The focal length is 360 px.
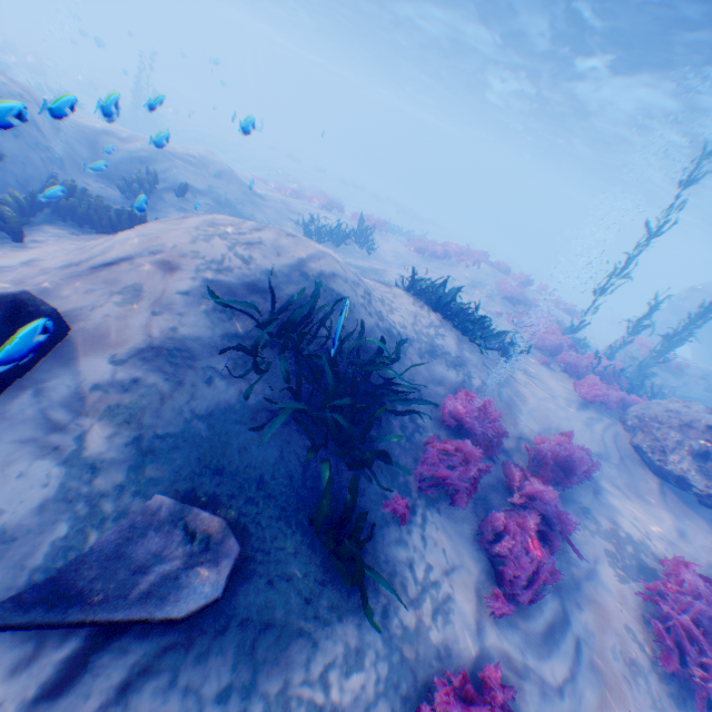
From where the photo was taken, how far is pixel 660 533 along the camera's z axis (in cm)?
675

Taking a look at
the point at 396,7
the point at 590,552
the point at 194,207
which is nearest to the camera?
the point at 590,552

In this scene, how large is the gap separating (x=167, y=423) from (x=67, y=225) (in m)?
6.98

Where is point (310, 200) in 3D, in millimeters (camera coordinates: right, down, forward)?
(-2581, -8889, 20391)

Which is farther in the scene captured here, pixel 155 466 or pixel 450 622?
pixel 450 622

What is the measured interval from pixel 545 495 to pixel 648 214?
62.1 metres

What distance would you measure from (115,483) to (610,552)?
715cm

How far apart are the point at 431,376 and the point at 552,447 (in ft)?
8.99

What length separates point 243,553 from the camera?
3447 millimetres

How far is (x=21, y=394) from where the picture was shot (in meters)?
3.49

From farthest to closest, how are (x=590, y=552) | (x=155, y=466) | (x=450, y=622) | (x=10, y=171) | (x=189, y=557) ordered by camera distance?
(x=10, y=171)
(x=590, y=552)
(x=450, y=622)
(x=155, y=466)
(x=189, y=557)

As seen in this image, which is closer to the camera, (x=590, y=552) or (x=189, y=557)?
(x=189, y=557)

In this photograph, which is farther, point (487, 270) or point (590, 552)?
point (487, 270)

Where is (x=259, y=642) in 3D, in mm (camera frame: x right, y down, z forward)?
(-836, 2490, 3094)

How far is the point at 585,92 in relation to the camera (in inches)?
848

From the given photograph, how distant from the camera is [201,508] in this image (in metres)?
3.45

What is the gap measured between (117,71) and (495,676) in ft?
202

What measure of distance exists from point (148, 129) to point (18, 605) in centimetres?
3572

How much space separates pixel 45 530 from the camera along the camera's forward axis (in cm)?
294

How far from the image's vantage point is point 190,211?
35.9 ft

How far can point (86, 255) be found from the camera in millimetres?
5449

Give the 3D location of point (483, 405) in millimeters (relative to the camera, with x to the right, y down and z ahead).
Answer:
(2417, 939, 6754)

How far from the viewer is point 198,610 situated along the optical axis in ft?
9.37
